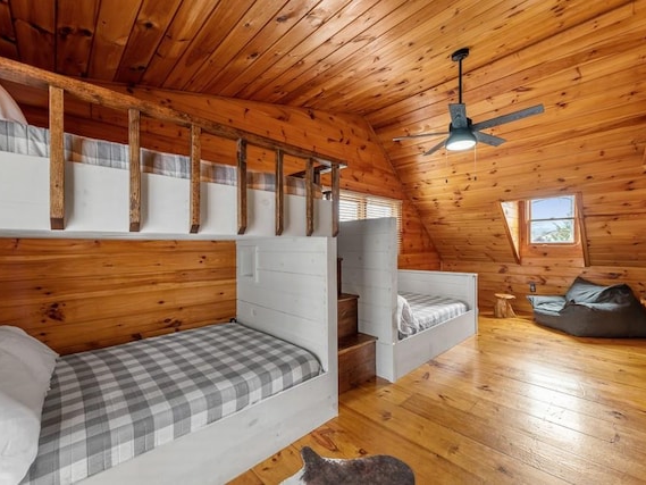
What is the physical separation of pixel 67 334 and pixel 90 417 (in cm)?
108

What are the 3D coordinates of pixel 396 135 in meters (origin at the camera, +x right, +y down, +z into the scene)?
(0.92, -1.33, 3.76)

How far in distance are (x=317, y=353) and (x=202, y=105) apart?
2.11 meters

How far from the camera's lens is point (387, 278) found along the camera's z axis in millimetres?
2367

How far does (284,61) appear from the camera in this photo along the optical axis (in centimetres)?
205

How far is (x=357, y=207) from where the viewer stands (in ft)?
12.6

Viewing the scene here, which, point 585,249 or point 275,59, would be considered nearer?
point 275,59

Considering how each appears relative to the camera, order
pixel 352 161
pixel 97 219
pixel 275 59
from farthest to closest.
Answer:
pixel 352 161 → pixel 275 59 → pixel 97 219

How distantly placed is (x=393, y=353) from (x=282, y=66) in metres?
2.27

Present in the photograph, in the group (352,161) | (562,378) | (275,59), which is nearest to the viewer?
(275,59)

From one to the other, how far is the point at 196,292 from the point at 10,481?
1.58 meters

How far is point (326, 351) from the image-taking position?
5.93ft

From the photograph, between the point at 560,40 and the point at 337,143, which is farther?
the point at 337,143

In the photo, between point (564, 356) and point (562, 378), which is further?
point (564, 356)

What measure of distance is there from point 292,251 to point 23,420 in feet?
4.70

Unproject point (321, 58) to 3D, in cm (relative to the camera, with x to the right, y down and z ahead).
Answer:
(-1, -127, 207)

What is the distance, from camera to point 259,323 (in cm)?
232

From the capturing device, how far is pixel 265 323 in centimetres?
225

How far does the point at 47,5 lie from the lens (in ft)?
4.24

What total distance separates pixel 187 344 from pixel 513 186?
12.9ft

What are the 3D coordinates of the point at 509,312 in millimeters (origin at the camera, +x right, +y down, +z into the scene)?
(2643, 1001, 4297)

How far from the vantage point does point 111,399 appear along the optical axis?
4.17ft

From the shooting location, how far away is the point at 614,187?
3.23m
